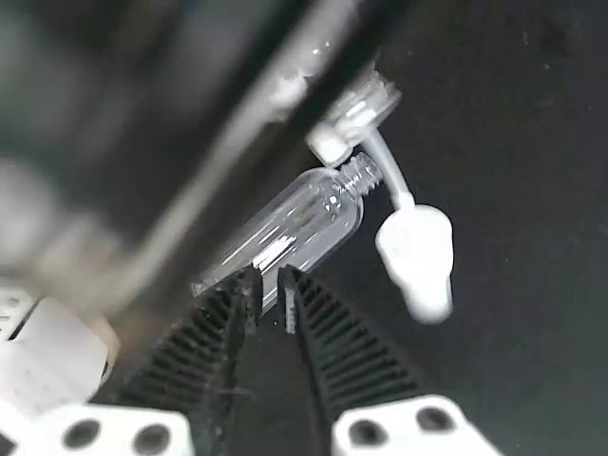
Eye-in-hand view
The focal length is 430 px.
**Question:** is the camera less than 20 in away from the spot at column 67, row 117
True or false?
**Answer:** True

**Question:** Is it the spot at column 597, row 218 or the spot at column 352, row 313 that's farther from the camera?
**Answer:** spot at column 597, row 218

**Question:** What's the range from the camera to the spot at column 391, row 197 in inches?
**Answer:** 10.1

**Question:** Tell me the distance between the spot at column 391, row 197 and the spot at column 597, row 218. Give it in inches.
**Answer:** 6.2

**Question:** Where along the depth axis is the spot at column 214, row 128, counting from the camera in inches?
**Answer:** 8.7

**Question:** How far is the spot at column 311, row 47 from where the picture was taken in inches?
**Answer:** 8.7

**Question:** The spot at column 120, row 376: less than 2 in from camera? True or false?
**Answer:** False

